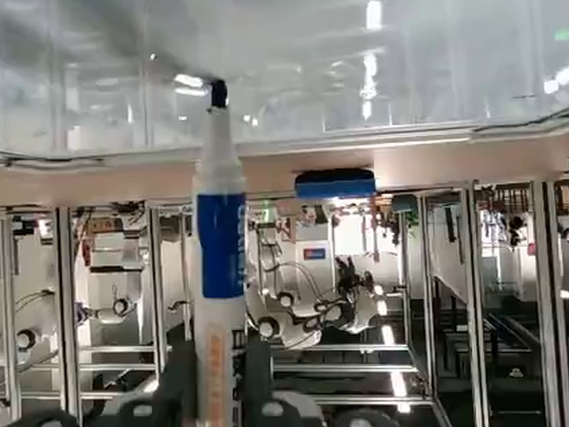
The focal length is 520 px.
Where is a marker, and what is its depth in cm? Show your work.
Pixel: (219, 183)
Endpoints: (195, 297), (244, 297)
Span in the image = 244 − 195 = 49 px
True span ≈ 1.3 cm
Depth = focal length × true span / span in the image = 520 × 1.3 / 49 = 13.8 cm
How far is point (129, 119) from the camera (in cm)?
19.6
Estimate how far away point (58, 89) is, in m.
0.14
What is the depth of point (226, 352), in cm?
13.8
